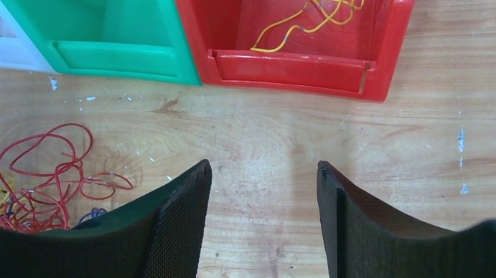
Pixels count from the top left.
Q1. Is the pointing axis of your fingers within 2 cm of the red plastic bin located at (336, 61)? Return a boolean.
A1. False

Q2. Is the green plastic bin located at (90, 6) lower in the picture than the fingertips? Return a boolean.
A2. False.

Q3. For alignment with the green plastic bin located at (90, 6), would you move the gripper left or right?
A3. From what I can see, left.

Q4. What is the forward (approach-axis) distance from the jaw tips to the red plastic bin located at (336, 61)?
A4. Something like 6.4 cm.

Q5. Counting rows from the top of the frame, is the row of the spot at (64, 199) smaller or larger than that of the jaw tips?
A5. The row number is larger for the spot at (64, 199).

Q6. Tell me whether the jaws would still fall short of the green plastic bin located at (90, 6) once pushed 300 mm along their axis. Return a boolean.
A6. False

